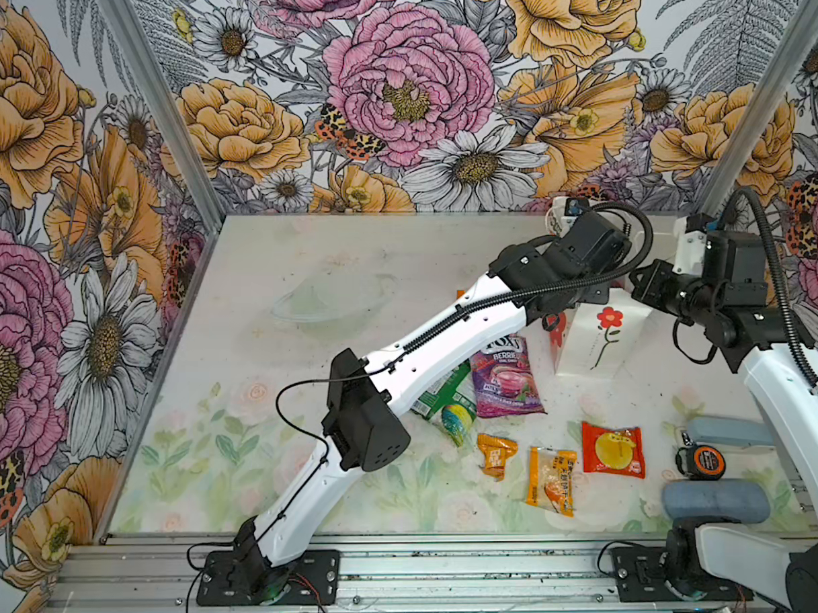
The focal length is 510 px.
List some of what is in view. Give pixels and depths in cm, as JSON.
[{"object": "black orange tape measure", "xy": [699, 463], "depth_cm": 83.4}, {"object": "orange yellow snack packet", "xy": [550, 472], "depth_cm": 83.6}, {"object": "red yellow snack packet", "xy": [620, 452], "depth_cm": 86.1}]
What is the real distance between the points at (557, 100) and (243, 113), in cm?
64.2
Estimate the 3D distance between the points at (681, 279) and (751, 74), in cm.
57.7
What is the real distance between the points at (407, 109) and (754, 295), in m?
0.718
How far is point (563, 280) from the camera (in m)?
0.559
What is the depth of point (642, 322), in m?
0.810
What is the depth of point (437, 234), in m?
1.205
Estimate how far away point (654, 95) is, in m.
1.031
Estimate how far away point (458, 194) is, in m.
1.231
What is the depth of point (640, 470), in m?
0.851
